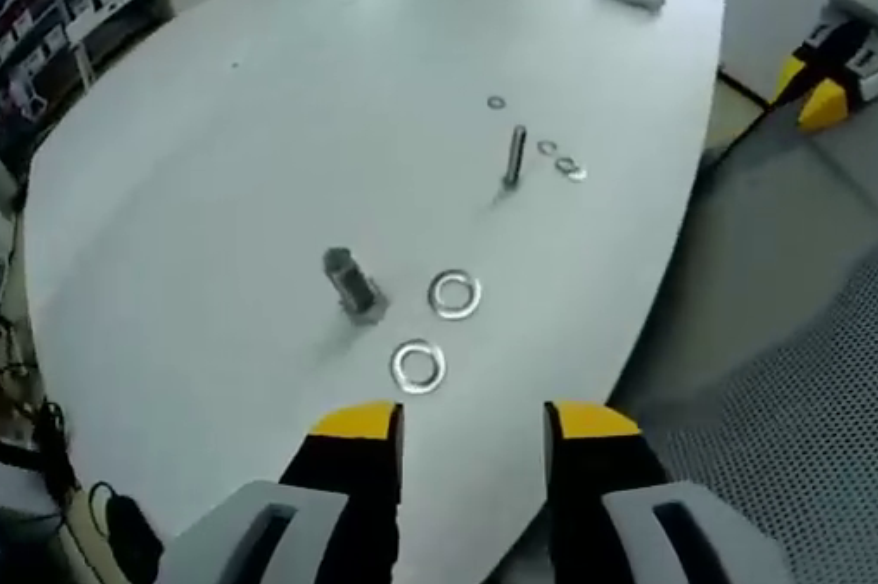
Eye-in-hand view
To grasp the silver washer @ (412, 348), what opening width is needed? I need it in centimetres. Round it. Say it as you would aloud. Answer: four centimetres
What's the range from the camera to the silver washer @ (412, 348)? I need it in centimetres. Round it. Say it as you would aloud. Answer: twenty-three centimetres
